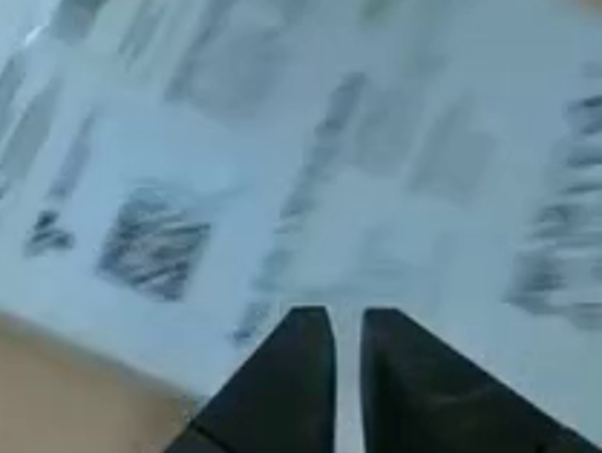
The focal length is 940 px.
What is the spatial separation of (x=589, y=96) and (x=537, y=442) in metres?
0.11

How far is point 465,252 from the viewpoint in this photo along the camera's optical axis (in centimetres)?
16.0

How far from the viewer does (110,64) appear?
151 millimetres

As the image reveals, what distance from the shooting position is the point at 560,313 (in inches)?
6.42

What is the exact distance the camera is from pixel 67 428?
0.14 m

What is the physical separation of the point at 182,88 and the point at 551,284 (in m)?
0.07

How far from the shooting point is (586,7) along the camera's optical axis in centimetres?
17.3

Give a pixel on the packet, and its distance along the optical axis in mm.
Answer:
(286, 116), 156 mm

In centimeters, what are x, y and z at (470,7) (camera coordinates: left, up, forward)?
(-3.0, 3.9, 16.7)

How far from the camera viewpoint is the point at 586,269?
0.17 metres

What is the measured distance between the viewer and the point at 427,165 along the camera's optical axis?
16.1 cm

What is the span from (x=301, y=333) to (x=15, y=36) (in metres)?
0.08

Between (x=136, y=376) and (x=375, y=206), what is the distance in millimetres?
48

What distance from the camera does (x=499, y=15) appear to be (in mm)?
168

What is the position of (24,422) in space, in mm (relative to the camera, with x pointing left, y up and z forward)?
(42, -30, 142)
